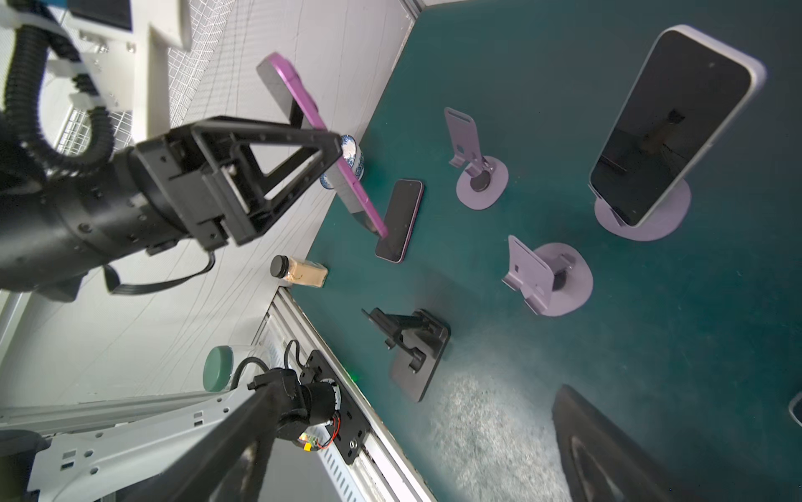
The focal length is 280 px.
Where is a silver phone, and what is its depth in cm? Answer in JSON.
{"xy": [697, 82], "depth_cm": 18.6}
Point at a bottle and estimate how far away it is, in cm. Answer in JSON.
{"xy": [302, 272], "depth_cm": 58.2}
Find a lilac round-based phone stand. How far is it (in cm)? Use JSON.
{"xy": [666, 216], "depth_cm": 30.8}
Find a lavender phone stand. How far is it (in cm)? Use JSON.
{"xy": [472, 195], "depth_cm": 46.1}
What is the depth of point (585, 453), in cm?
7.8
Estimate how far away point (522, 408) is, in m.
0.34
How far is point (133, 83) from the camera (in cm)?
16.3
